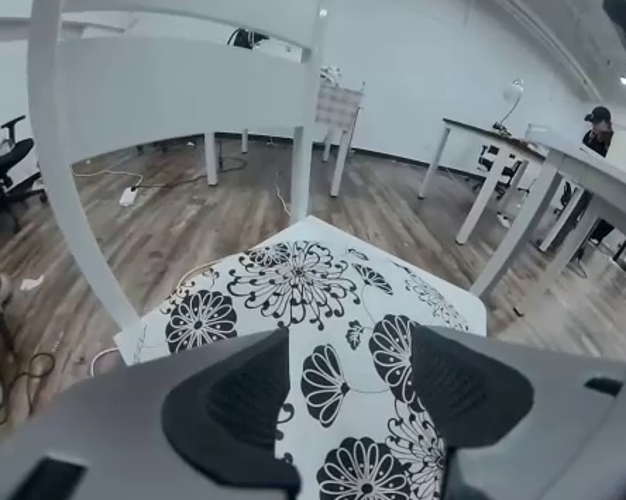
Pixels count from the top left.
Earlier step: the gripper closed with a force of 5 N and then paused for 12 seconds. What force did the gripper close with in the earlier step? The gripper closed with a force of 5 N.
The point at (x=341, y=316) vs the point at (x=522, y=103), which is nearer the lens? The point at (x=341, y=316).
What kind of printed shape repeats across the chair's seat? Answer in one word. Flower
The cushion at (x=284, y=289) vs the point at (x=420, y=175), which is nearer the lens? The cushion at (x=284, y=289).
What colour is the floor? Brown with some grey
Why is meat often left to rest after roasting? Resting helps the meat keep its juices when it is cut.
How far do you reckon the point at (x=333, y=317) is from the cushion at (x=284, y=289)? 0.07 meters.
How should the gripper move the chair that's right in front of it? Grip its frame firmly and move slowly
